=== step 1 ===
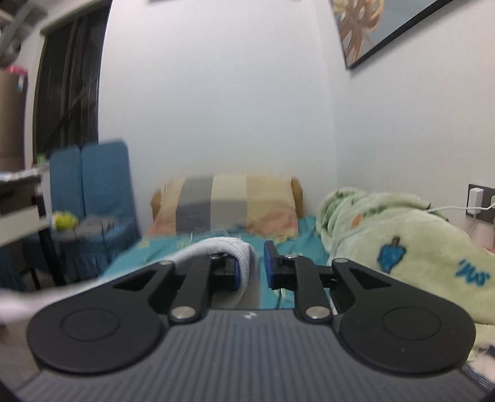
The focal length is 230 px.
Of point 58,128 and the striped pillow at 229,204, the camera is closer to the striped pillow at 229,204.
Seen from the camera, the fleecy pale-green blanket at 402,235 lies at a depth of 0.33 m.
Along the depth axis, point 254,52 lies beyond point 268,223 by 0.25 m.
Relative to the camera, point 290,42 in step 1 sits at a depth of 1.26 m.
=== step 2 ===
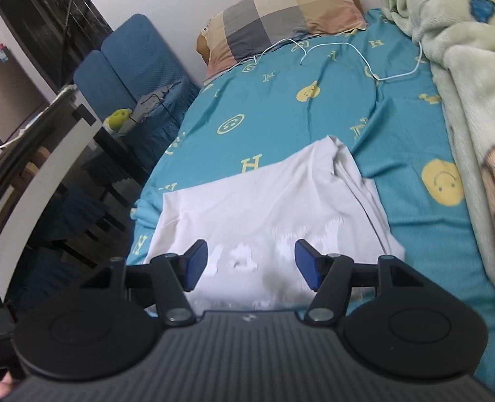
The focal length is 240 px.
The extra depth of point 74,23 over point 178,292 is 0.97 m.
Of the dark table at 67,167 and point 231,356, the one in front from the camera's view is point 231,356.
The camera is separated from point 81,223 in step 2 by 1.10 m.
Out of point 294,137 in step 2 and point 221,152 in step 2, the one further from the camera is point 221,152 in step 2.
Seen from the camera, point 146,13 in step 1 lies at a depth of 1.19 m.
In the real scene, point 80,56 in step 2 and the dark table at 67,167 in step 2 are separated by 1.30 m, point to point.
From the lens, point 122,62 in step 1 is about 1.24 m away.
